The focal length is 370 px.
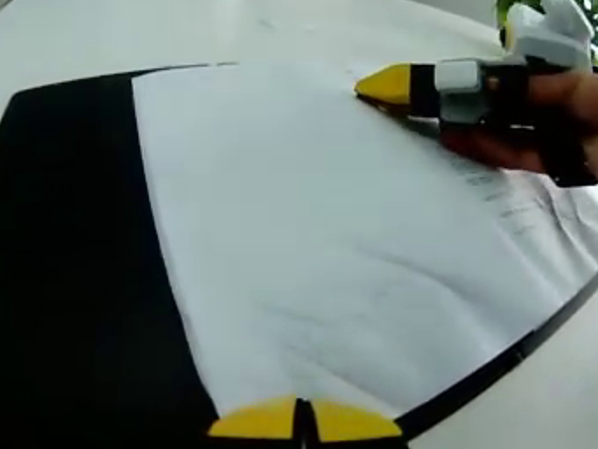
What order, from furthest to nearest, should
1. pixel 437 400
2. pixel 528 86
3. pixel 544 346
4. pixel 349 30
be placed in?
pixel 349 30, pixel 528 86, pixel 544 346, pixel 437 400

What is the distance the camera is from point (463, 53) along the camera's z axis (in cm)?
61.0

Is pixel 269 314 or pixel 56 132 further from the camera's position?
pixel 56 132

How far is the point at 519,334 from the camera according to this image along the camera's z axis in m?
0.155

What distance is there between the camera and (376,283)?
0.163 metres

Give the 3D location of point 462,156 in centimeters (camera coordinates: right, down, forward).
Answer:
(12.4, -5.2, 26.0)

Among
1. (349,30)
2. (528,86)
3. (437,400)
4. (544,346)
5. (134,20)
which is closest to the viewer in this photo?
(437,400)

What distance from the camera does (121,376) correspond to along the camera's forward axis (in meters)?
0.114

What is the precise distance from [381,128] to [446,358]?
178mm

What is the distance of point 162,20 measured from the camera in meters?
0.404

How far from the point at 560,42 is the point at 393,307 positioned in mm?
216

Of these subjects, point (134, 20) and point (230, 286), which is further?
point (134, 20)

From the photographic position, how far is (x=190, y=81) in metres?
0.275

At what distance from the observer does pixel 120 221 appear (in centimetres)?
16.3

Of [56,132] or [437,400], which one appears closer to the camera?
[437,400]

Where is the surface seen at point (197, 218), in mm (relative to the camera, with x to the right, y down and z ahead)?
(-49, -3, 173)

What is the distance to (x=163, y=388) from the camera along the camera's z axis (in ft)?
0.377

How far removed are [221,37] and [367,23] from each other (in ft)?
1.062

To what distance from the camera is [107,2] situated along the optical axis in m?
0.463

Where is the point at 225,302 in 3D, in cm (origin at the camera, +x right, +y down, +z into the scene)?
(-3.0, 3.1, 14.4)

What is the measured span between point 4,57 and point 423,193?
44.8 centimetres

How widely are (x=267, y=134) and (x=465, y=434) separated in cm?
20.3

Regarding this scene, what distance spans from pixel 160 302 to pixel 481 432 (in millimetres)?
144
